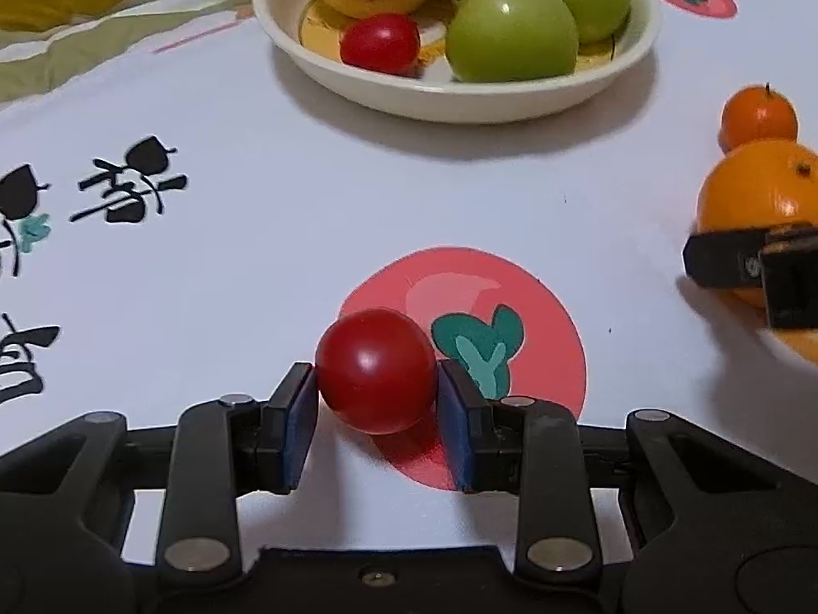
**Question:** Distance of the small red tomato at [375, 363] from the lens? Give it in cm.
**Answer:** About 14.4 centimeters.

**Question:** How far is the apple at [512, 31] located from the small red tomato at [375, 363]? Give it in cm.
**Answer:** 14.9 centimeters

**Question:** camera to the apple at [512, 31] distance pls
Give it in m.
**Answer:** 0.228 meters, roughly.

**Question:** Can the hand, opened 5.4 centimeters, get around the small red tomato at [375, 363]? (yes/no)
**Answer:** Yes.

